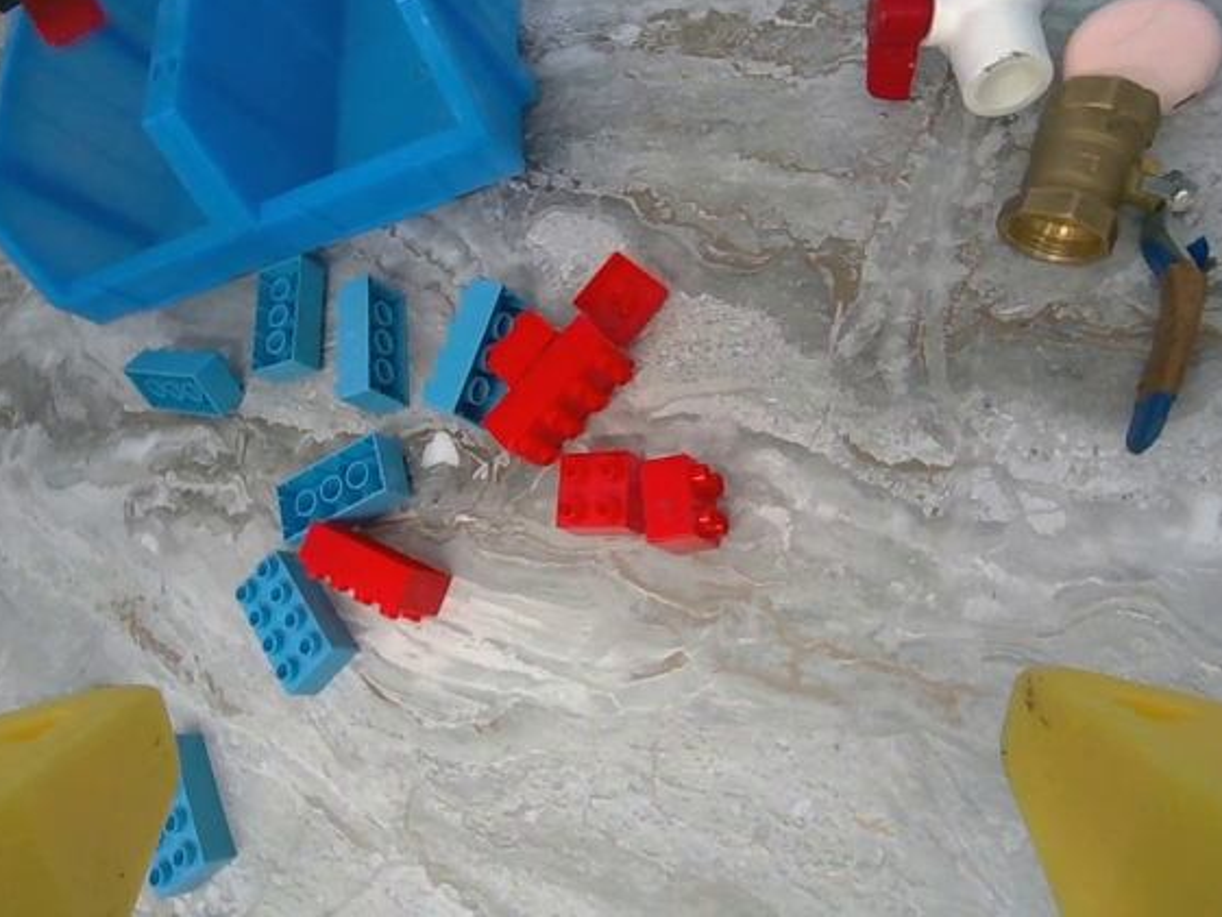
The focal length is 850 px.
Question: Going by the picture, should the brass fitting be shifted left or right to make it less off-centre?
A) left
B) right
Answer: A

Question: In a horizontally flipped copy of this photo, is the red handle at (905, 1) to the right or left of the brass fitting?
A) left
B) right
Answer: B

